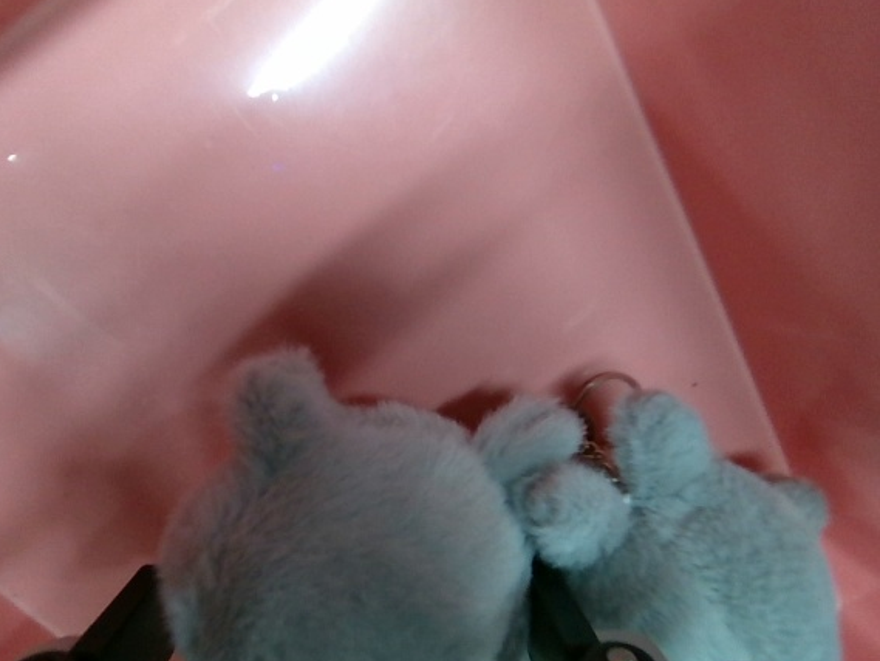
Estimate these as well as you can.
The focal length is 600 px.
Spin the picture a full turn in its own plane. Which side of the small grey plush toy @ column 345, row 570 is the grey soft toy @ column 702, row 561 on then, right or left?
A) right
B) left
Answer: A
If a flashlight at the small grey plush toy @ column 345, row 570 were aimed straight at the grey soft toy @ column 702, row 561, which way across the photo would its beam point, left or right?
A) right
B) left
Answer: A
